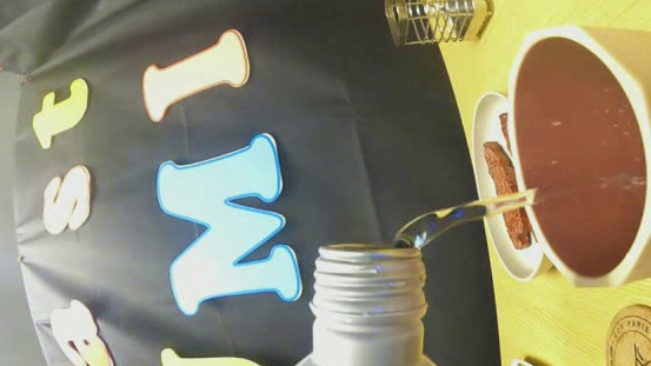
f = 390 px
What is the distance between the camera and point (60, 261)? 82.2 cm
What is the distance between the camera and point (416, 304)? 9.1 cm
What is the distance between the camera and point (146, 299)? 73.3 cm
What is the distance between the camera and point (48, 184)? 86.7 cm
